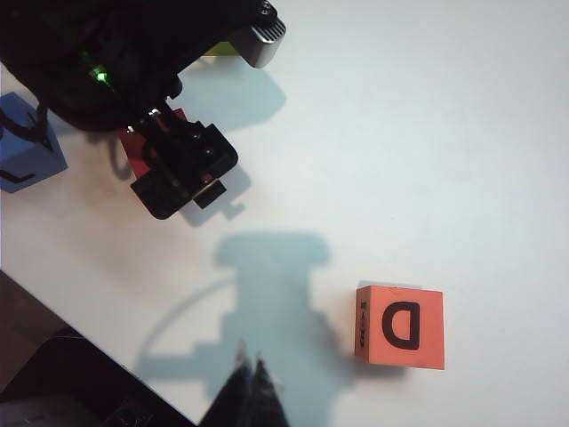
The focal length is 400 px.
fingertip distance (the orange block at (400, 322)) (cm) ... 20
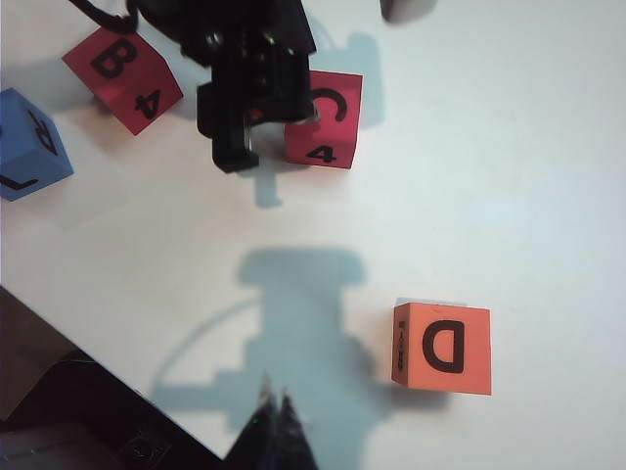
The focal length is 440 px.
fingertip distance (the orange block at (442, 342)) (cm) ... 20
